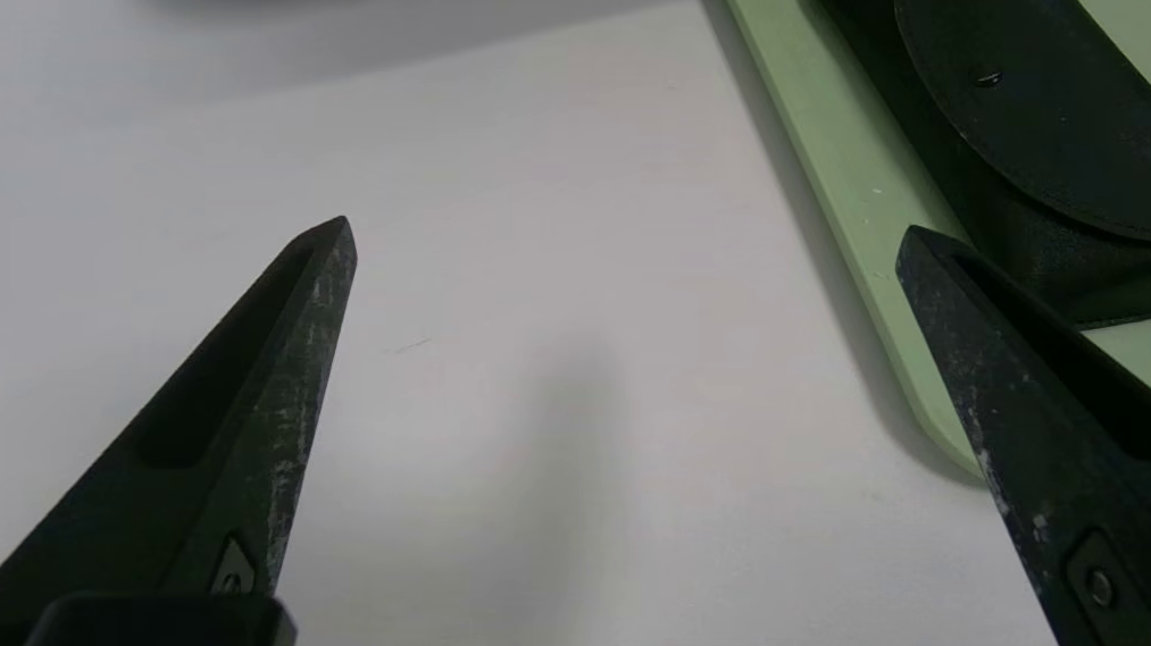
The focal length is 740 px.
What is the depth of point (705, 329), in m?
0.244
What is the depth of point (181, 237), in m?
0.273
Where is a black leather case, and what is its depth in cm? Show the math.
Pixel: (1106, 209)
Endpoints: (952, 207), (1124, 58)
Apparent size = √((1124 − 952)² + (207 − 58)²) = 228 px
Physical size ≈ 7.1 cm
Depth = focal length × physical size ÷ apparent size = 740 × 7.1 ÷ 228 = 23.0 cm
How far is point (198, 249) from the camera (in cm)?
27.0
